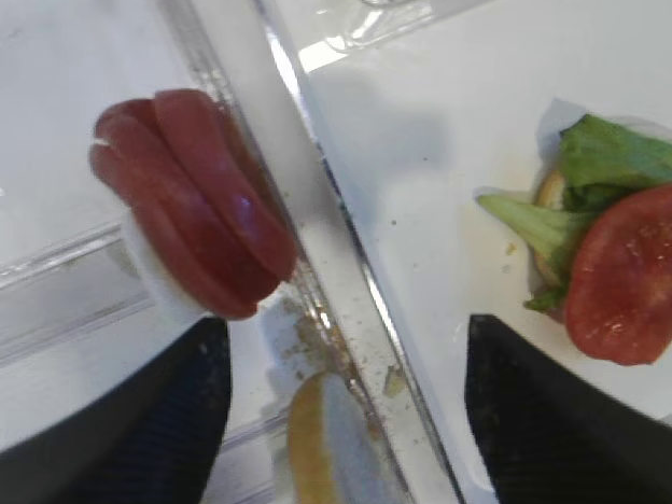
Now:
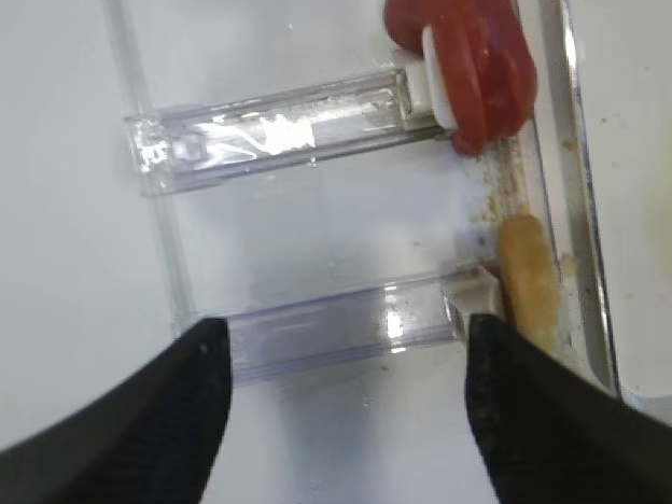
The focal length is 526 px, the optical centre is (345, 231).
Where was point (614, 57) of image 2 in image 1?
[395, 153]
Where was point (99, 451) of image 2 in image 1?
on the gripper
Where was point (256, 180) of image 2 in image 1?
[11, 373]
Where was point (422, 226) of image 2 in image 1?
hidden
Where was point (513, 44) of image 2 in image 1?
[244, 214]
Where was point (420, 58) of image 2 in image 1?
hidden
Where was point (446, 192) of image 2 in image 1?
[247, 333]
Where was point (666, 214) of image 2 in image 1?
[484, 305]
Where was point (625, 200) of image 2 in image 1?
[439, 300]
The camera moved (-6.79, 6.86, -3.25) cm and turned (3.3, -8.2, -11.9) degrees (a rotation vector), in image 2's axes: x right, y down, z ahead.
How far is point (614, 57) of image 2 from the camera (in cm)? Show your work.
In image 1: (395, 153)
Lens distortion: small
Without the rotation = (395, 153) rotated by (-3.3, 8.2, 11.9) degrees = (484, 202)
Disparity in y = 202 - 57 = 145 px
Pixels from centre = 202 - 231 = -29 px
Depth = (focal length · move down - pixels from centre · move ahead) / disparity = (526 · 6.86 - (-29) · (-3.25)) / 145 = (3608.36 - 94.25) / 145 = 3514.11 / 145 = 24.2 cm
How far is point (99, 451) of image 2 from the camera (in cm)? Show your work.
In image 1: it moves with the camera, so can't triangulate
Depth by eye ≈ 6.7 cm
